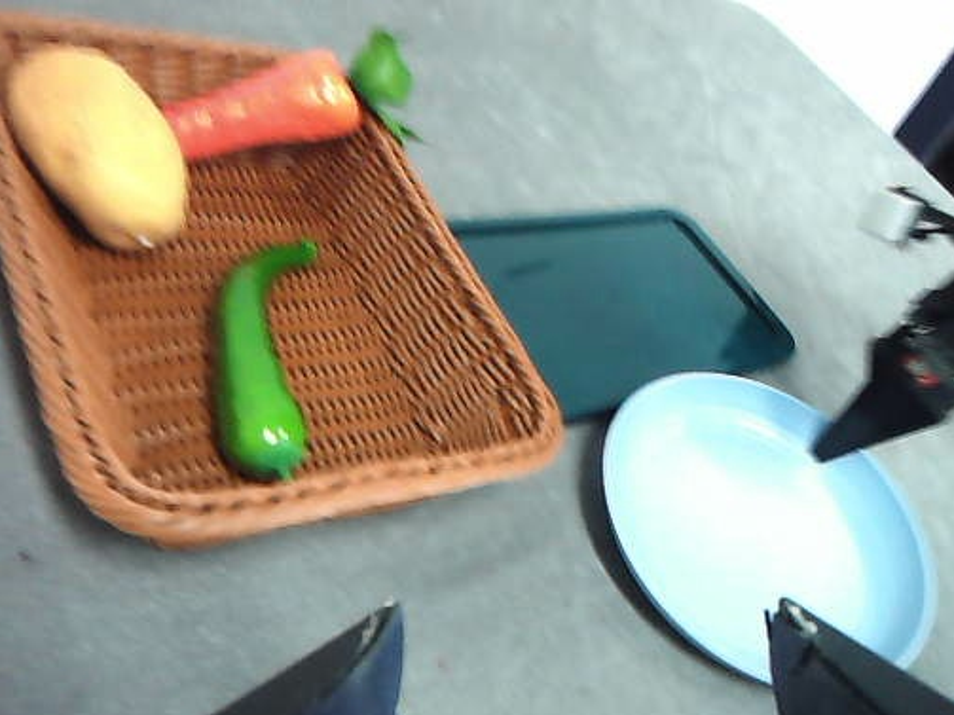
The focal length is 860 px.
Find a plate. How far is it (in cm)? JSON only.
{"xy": [744, 524], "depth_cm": 49.6}
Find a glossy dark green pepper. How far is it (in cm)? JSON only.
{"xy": [258, 370], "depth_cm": 35.4}
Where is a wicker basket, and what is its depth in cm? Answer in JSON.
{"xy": [310, 484], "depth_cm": 30.5}
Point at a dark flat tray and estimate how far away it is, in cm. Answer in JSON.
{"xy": [613, 302], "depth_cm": 56.9}
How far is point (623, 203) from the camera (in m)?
0.662
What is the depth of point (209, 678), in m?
0.314
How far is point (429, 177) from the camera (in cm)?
57.0
